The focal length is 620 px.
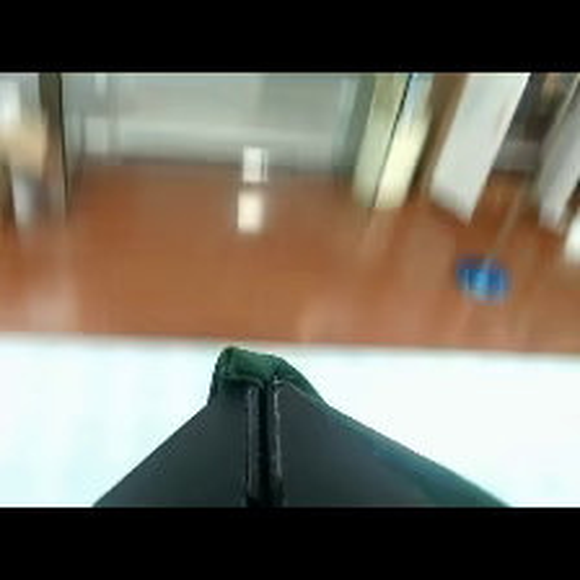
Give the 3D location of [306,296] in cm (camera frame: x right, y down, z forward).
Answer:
(6.3, -0.6, 108.7)

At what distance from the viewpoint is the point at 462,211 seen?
140.6 centimetres

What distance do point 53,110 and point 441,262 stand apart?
794mm

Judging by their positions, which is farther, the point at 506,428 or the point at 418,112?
the point at 418,112

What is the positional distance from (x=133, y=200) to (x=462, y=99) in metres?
0.737

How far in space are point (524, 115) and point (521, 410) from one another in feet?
2.829

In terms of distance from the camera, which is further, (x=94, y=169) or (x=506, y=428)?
(x=94, y=169)

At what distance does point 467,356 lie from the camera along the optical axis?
1.026 meters

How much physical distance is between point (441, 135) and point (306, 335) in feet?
2.212

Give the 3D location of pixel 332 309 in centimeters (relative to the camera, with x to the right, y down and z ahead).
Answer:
(10.7, 1.6, 106.8)

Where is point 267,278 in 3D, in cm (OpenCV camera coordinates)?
(-0.4, -3.9, 110.9)

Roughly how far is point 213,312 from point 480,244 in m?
0.618

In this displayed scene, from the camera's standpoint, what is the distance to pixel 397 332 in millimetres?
1046

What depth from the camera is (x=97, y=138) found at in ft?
4.439

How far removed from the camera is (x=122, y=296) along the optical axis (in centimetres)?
101.7

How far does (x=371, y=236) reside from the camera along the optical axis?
1267 mm

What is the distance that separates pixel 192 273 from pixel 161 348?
196 millimetres

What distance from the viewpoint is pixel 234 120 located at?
1407 mm

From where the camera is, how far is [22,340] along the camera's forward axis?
0.908 metres

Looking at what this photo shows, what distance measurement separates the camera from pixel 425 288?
1.155 m

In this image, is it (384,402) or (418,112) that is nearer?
(384,402)
